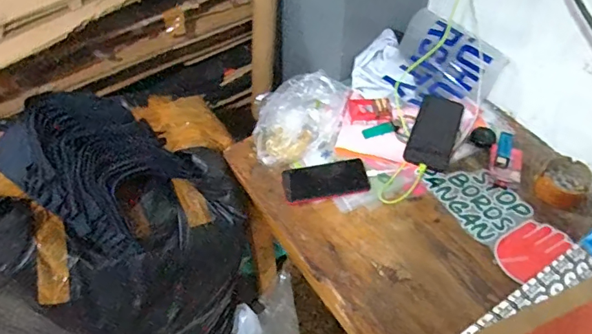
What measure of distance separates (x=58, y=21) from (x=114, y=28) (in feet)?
0.416

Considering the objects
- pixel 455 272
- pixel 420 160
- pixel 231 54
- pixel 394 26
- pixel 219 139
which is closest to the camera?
pixel 455 272

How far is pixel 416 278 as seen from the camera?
29.40 inches

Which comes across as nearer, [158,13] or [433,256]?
[433,256]

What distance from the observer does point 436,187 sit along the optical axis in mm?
866

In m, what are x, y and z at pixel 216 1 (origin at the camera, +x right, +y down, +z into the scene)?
(-0.204, -0.426, 1.222)

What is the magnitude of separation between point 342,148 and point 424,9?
14.02 inches

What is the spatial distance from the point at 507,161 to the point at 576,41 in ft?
0.770

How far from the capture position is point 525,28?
90.0 cm

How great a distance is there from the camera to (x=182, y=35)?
1234 millimetres

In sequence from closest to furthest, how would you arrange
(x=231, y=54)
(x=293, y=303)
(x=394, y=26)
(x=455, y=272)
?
(x=455, y=272) → (x=394, y=26) → (x=293, y=303) → (x=231, y=54)

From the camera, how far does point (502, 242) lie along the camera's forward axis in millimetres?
786

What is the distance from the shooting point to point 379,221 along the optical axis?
0.811 meters

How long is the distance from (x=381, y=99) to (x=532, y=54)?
0.295 m

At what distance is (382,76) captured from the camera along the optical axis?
3.339 ft

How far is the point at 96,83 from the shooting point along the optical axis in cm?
117.1

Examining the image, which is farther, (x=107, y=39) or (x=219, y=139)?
(x=107, y=39)

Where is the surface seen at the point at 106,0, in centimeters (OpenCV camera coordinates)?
(-40.5, -35.5, 101.0)

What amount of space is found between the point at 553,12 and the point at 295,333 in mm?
901

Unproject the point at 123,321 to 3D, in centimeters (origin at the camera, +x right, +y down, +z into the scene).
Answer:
(-30.5, 27.3, 83.9)

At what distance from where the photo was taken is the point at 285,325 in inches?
48.06

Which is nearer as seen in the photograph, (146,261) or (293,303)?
(146,261)

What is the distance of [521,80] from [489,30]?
11.9 centimetres
